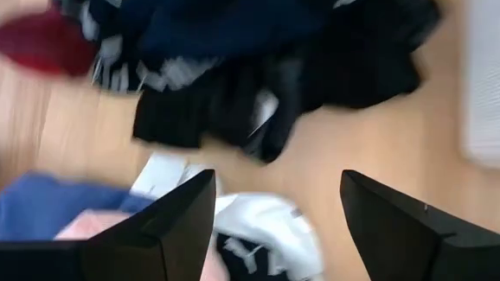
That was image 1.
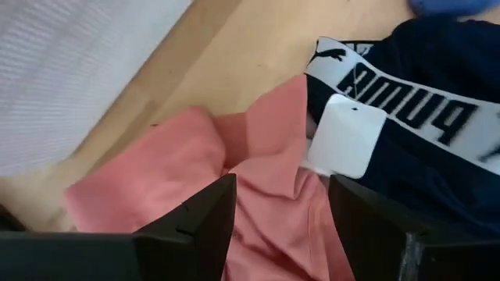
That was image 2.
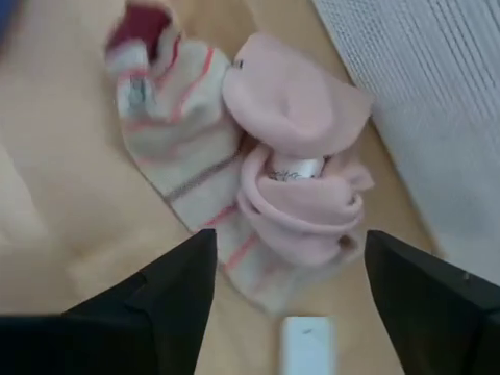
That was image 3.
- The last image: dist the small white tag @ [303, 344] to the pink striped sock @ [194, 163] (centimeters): 11.3
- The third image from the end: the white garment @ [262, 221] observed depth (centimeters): 25.5
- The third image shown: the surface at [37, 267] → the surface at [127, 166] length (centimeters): 5.5
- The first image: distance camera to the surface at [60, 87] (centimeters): 27.7
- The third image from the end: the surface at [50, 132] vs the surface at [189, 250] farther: surface at [50, 132]
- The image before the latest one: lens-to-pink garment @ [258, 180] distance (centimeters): 13.8
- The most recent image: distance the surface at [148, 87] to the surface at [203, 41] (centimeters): 6.4
